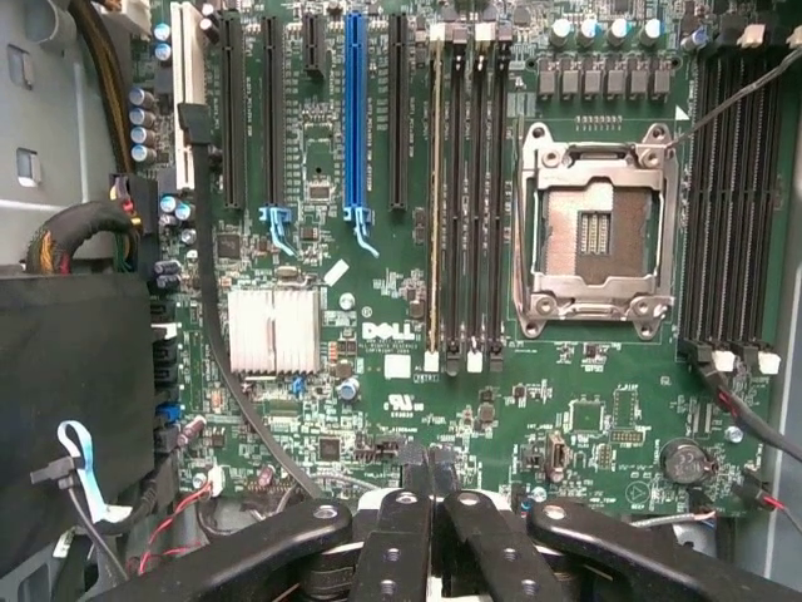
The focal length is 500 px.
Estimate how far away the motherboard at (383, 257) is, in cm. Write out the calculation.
Actual size: about 31.1 cm
Edge pixels: (162, 257), (781, 257)
Size in the image = 781 - 162 = 619 px
Distance = focal length * actual size / size in the image = 500 * 31.1 / 619 = 25.1 cm
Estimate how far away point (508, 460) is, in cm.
25.8
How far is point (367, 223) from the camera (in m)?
0.25
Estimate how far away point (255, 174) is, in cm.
25.1
